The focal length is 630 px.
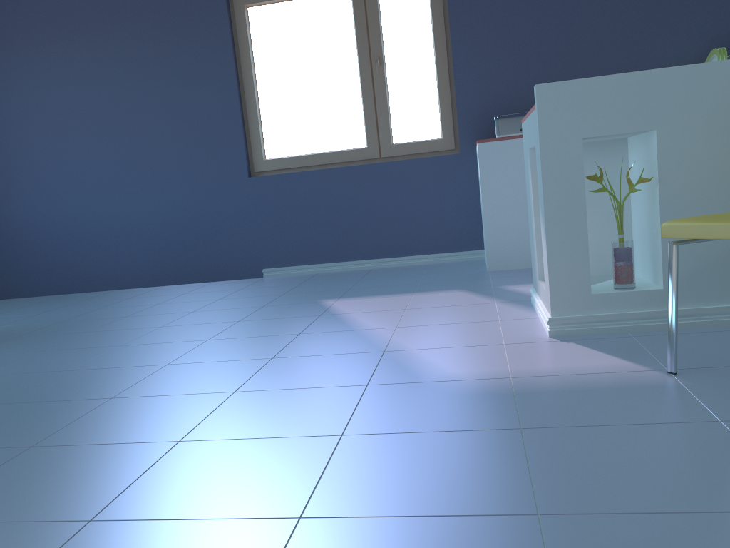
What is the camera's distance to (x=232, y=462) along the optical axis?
1316 mm

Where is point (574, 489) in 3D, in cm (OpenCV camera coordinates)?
(35, 36, 106)

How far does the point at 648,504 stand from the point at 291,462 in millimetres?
666

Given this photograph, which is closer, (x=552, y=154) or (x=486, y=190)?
(x=552, y=154)

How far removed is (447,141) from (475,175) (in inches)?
11.7

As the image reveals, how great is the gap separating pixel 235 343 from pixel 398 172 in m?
2.16

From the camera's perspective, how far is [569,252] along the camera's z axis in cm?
202

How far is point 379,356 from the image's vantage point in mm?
2037

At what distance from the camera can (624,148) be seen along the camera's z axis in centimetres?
228

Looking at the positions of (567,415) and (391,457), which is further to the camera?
(567,415)

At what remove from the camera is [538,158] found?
6.70 ft

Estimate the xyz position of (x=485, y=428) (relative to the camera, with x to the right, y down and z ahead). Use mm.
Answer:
(259, 331, 1355)

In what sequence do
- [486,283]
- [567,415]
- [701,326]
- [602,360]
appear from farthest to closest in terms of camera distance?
[486,283], [701,326], [602,360], [567,415]

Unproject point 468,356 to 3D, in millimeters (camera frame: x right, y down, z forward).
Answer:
(314, 251, 1928)

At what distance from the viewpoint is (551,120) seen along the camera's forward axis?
6.46 feet

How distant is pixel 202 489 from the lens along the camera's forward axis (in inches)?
47.4

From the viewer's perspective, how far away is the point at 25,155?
15.4 feet

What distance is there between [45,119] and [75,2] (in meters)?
0.85

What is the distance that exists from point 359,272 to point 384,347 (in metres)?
2.09

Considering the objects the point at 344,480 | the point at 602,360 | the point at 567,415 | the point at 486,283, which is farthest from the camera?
the point at 486,283

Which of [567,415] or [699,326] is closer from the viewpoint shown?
[567,415]

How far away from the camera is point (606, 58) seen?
155 inches

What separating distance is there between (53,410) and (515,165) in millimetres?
2648
